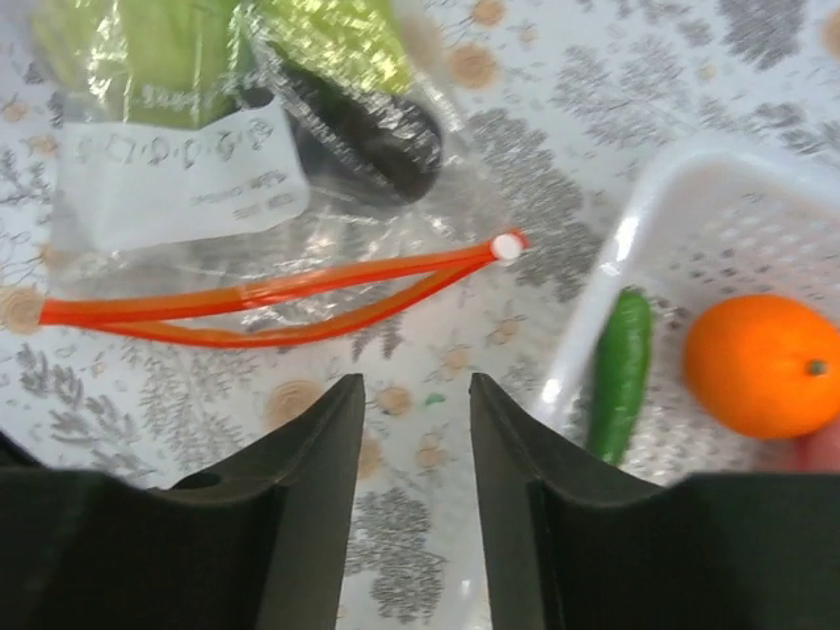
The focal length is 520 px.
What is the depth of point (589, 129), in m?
0.322
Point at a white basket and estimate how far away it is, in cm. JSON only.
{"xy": [727, 217], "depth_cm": 24.4}
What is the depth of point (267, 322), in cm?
30.8
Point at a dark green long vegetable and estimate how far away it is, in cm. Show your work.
Pixel: (622, 355)
Endpoints: (593, 374), (645, 379)
Size in pixels = √((645 − 593)² + (379 − 374)²) = 52 px
True size ≈ 2.7 cm
Depth = focal length × true size ÷ size in pixels = 520 × 2.7 ÷ 52 = 27.0 cm
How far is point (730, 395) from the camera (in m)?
0.248
